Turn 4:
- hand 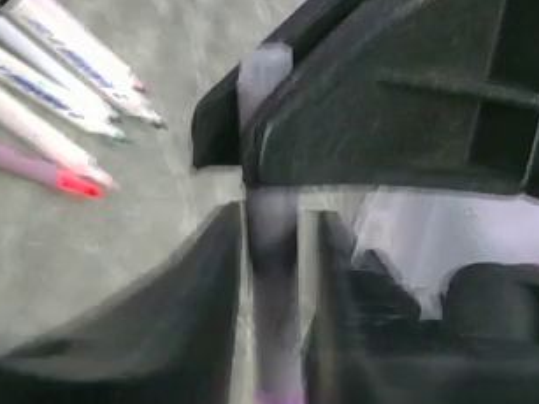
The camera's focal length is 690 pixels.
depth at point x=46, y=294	32.5 cm
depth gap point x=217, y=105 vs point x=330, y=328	4.8 cm
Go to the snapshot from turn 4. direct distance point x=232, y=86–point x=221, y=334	5.1 cm
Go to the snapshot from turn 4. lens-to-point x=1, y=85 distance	33.2 cm
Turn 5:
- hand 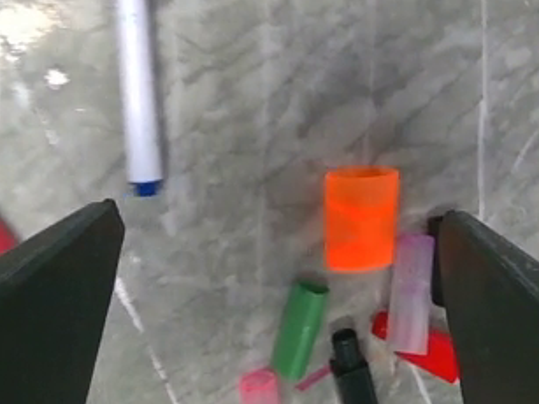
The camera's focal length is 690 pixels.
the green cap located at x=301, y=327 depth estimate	22.7 cm
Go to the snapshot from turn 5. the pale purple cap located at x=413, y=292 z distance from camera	22.5 cm
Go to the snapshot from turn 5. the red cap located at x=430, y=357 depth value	23.5 cm
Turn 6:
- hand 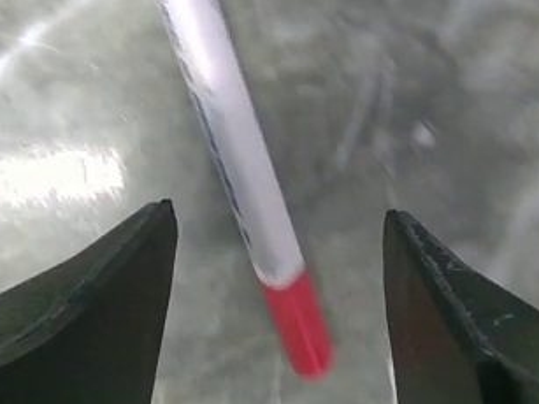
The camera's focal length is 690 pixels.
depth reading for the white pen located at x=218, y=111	16.1 cm
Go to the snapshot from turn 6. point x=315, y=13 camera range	16.3 cm
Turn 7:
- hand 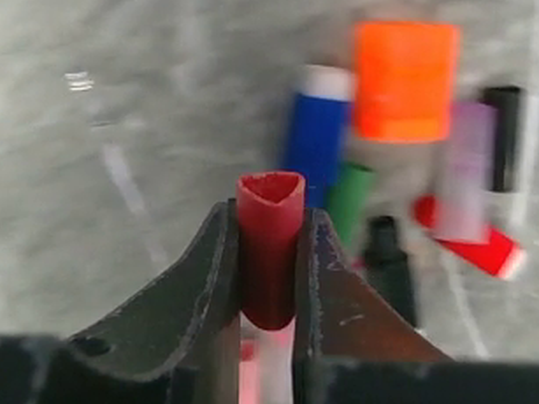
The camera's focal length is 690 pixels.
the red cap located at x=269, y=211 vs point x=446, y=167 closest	the red cap located at x=269, y=211
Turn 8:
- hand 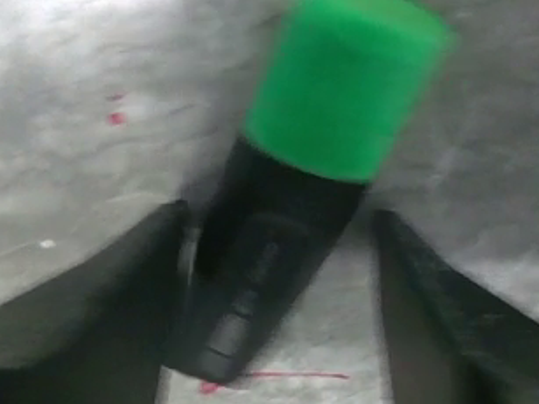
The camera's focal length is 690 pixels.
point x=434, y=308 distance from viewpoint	9.1 cm
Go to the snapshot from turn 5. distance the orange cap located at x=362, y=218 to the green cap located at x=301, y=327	4.1 cm
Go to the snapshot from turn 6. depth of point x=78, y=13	16.1 cm
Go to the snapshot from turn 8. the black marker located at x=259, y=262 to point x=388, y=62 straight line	4.8 cm
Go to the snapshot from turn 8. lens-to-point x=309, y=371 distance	18.5 cm
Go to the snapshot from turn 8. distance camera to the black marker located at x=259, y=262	13.6 cm
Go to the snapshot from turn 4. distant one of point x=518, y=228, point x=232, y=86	point x=518, y=228
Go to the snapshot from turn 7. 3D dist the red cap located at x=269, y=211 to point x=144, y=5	6.8 cm
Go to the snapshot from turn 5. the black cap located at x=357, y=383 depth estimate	23.1 cm
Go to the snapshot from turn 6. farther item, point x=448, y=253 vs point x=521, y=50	point x=521, y=50
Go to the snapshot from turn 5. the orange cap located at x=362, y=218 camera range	21.7 cm
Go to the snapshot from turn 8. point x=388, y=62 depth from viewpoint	11.2 cm
